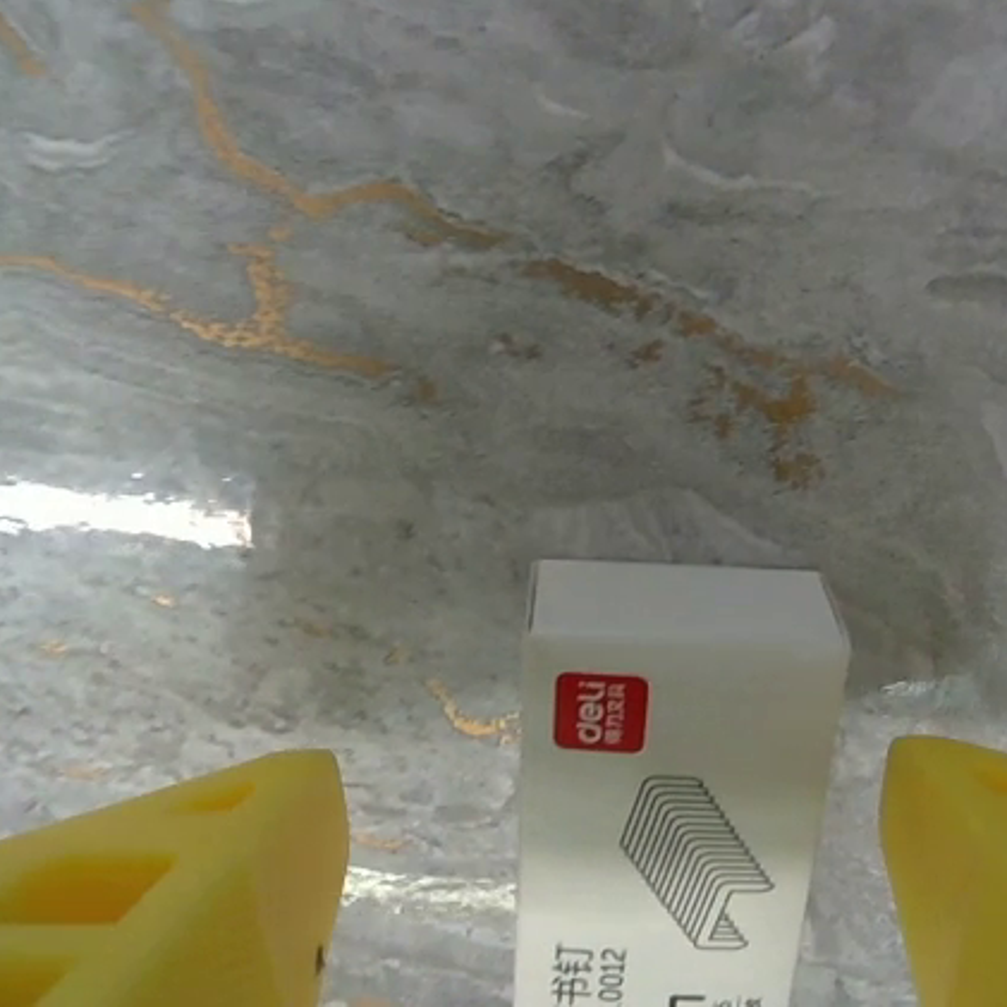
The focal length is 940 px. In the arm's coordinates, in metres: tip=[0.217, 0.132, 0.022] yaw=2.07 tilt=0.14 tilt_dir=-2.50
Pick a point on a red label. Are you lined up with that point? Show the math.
Red label: at (596, 709)
Going straight down, the gripper lands at: (614, 787)
Error right in the picture ≈ -0.001 m
Error up in the picture ≈ 0.011 m
Picture right, in the arm's axes = (cos(yaw), sin(yaw)) = (cos(2.07), sin(2.07)) = (-0.479, 0.878)
Picture up, in the arm's axes = (-sin(yaw), cos(yaw)) = (-0.878, -0.479)
Move = error right × picture right + error up × picture up = -0.001 × (-0.479, 0.878) + 0.011 × (-0.878, -0.479) = (-0.009, -0.006) m
Target = tip + move = (0.217, 0.132) + (-0.009, -0.006) = (0.208, 0.126) m
Distance to move = √((-0.009)² + (-0.006)²) = 0.011 m
Lined up (within 0.02 m)? 0.011 < 0.02, so yes
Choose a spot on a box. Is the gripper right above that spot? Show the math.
Box: at (682, 690)
Going straight down, the gripper lands at: (614, 787)
Error right in the picture ≈ 0.007 m
Error up in the picture ≈ 0.012 m
Picture right, in the arm's axes = (cos(yaw), sin(yaw)) = (cos(2.07), sin(2.07)) = (-0.479, 0.878)
Picture up, in the arm's axes = (-sin(yaw), cos(yaw)) = (-0.878, -0.479)
Move = error right × picture right + error up × picture up = 0.007 × (-0.479, 0.878) + 0.012 × (-0.878, -0.479) = (-0.014, 0.000) m
Target = tip + move = (0.217, 0.132) + (-0.014, 0.000) = (0.203, 0.132) m
Distance to move = √((-0.014)² + 0.000²) = 0.014 m
Lined up (within 0.02 m)? 0.014 < 0.02, so yes
